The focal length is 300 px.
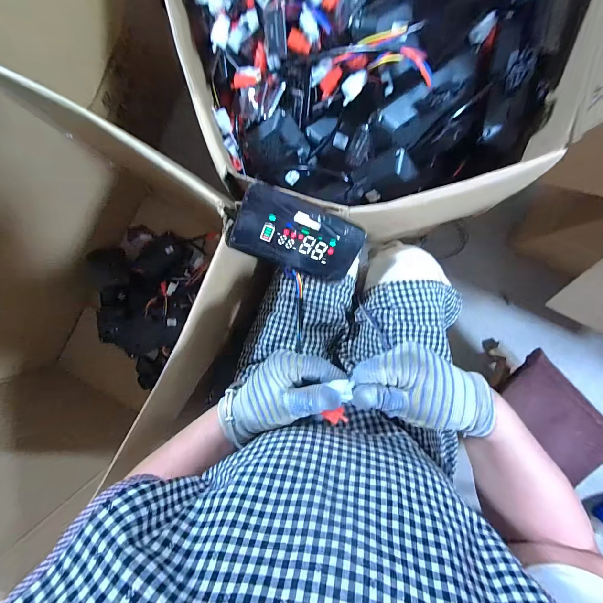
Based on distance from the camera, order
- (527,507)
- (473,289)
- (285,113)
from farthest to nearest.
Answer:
(473,289), (285,113), (527,507)

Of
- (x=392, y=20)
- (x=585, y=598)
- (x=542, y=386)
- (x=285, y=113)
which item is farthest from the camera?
(x=542, y=386)

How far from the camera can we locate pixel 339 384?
30.1 cm

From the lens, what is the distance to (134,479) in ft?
0.759

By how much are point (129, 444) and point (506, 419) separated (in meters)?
0.447

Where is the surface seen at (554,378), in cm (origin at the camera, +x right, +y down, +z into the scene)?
(57.5, 17.6, 69.4)

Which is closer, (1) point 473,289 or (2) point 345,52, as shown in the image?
(2) point 345,52

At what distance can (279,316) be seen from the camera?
45.3cm

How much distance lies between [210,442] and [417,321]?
0.304 meters

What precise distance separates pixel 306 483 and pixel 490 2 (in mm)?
617

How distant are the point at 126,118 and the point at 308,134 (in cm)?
49.4

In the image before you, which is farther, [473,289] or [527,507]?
[473,289]

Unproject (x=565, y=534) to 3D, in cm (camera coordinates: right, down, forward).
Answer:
(25.1, 22.2, 29.0)

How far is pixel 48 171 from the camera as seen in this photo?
2.163ft

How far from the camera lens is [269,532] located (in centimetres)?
21.5

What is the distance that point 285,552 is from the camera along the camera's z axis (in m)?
0.204

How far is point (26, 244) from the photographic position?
0.692 meters

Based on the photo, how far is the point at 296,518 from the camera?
22.2 centimetres

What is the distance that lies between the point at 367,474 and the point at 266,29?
0.540 meters

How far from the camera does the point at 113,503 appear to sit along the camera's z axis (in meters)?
0.211

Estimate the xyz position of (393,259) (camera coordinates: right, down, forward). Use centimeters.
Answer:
(13.4, -6.2, 44.5)

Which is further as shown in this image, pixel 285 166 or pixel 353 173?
pixel 285 166

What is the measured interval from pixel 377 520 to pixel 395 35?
0.520 meters
